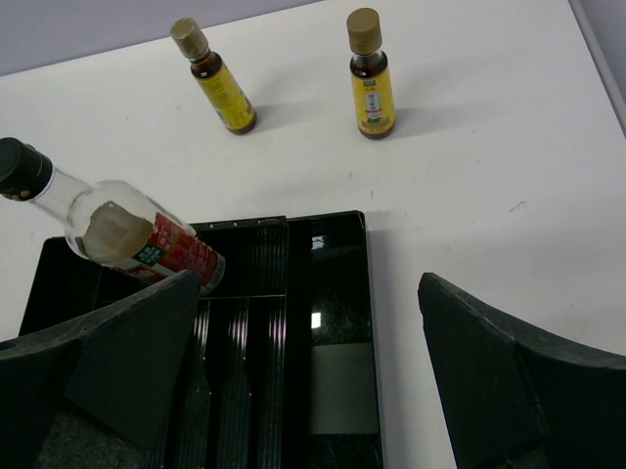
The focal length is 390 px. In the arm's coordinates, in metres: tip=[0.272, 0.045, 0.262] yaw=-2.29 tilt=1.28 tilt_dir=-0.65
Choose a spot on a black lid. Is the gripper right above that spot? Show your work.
Black lid: pixel (24, 168)
Where the gripper would land: (373, 343)
Offset right in the picture ≈ -0.161 m
Offset up in the picture ≈ 0.072 m
Picture right, in the arm's axes = (cos(yaw), sin(yaw)) = (cos(-2.29), sin(-2.29)) = (-0.659, -0.752)
Picture up, in the arm's axes = (-sin(yaw), cos(yaw)) = (0.752, -0.659)
Move = offset right × picture right + offset up × picture up = -0.161 × (-0.659, -0.752) + 0.072 × (0.752, -0.659) = (0.160, 0.074) m
Target = tip + move = (0.272, 0.045) + (0.160, 0.074) = (0.432, 0.119) m
Distance to move = √(0.160² + 0.074²) = 0.176 m
Lined up (within 0.02 m)? 0.176 ≥ 0.02, so no
